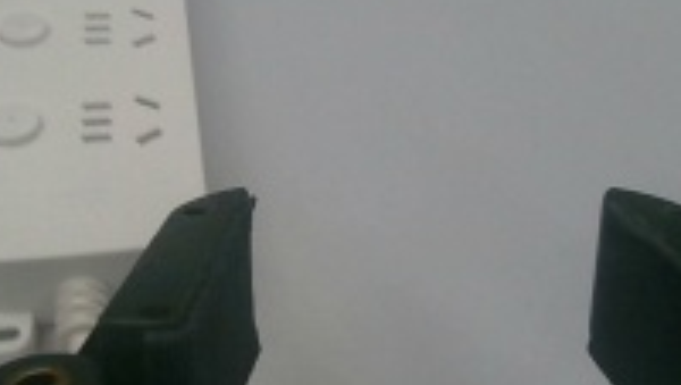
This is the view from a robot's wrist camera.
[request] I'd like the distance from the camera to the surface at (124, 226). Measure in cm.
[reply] 18.9 cm
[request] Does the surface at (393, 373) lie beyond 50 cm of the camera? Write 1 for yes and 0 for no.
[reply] 0
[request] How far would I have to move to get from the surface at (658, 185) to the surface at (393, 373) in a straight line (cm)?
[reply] 13.3 cm
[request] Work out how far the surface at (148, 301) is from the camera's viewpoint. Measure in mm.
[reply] 75 mm
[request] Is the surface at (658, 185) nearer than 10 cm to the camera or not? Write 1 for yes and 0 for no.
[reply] 0
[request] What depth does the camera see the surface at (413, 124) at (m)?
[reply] 0.275 m
